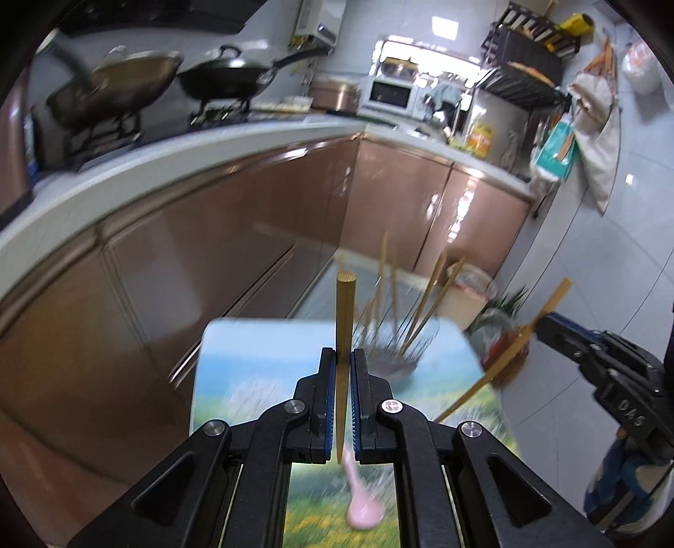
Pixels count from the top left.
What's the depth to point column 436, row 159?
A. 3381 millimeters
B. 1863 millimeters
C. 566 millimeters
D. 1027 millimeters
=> D.
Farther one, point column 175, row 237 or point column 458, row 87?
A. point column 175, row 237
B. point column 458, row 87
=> B.
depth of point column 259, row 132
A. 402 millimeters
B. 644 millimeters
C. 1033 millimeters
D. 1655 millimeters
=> A.
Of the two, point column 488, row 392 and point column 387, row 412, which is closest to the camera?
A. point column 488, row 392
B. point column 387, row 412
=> B.
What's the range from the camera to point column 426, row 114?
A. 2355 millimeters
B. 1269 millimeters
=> B.
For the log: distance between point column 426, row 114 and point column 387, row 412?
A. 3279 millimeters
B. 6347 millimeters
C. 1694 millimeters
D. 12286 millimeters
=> C.
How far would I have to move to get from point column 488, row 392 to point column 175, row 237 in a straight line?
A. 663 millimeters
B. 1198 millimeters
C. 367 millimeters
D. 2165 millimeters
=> A.
